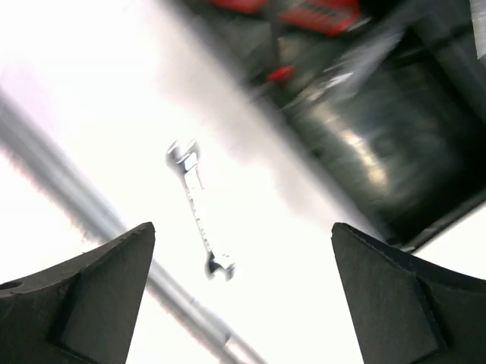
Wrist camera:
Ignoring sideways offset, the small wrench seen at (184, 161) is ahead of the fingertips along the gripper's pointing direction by 5.3 inches.
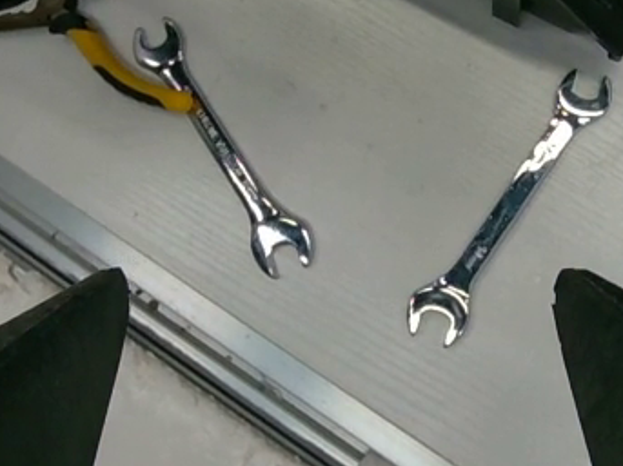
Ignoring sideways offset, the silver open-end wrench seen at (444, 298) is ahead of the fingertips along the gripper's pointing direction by 3.9 inches.
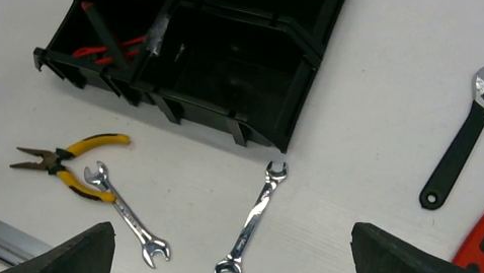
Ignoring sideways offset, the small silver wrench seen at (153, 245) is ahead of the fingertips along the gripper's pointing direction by 6.0 inches.
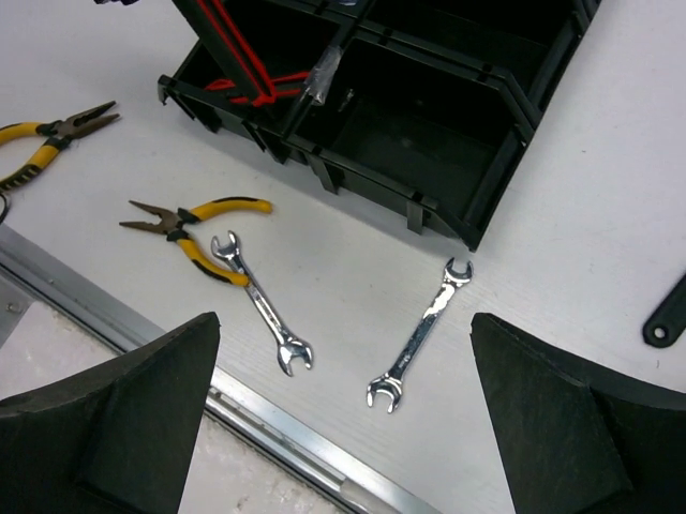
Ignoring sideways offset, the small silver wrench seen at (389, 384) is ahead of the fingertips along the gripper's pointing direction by 3.0 inches.
